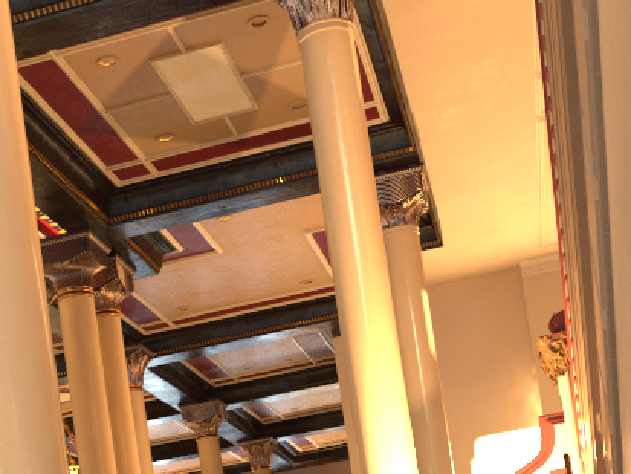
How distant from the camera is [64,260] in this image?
13088mm

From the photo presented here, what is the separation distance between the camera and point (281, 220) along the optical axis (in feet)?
48.6

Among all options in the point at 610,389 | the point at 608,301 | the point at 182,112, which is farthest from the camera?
the point at 182,112

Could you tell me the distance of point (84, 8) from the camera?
9394mm

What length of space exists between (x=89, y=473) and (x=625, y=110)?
9.53m

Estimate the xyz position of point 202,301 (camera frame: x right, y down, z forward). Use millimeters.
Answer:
(-1431, 797, 17125)

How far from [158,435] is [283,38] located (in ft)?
48.7

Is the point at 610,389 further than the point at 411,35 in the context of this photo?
No

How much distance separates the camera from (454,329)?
18441mm

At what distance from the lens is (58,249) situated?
1313 cm

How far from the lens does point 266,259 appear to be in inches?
628

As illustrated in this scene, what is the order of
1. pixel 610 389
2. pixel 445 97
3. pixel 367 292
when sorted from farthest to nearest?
pixel 445 97, pixel 367 292, pixel 610 389

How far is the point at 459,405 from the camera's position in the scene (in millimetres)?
18117

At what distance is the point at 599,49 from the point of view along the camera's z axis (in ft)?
14.3

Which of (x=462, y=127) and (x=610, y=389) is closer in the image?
(x=610, y=389)

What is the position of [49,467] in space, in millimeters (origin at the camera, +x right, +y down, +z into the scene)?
(-835, 704, 4152)

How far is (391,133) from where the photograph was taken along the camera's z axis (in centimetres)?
1286

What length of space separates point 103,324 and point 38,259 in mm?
9526

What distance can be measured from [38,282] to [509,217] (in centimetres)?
1244

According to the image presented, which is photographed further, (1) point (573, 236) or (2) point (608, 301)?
(1) point (573, 236)

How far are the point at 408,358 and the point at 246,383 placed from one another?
9.19m

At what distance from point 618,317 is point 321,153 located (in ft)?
13.4

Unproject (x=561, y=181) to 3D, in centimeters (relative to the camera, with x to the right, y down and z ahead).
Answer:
(98, -20, 568)
